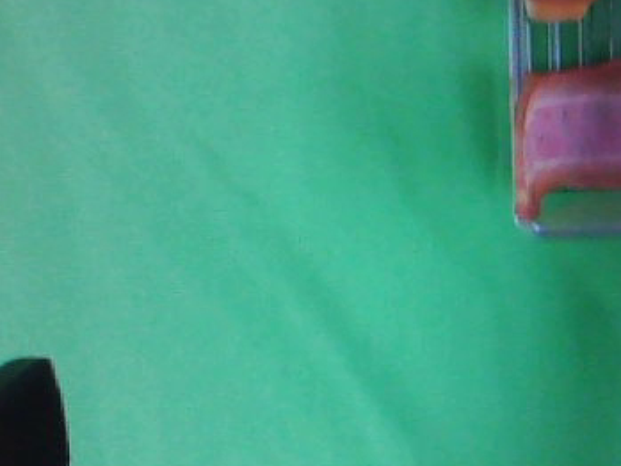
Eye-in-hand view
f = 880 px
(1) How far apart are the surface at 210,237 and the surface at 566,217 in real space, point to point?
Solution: Around 14.0 centimeters
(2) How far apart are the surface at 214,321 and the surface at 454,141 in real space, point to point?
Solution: Around 11.9 centimeters
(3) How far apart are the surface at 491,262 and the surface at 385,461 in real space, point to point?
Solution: Around 9.2 centimeters
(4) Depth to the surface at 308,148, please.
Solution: Around 33.7 centimeters
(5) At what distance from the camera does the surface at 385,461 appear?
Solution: Around 35.7 centimeters
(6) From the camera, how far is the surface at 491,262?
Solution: Around 33.3 centimeters
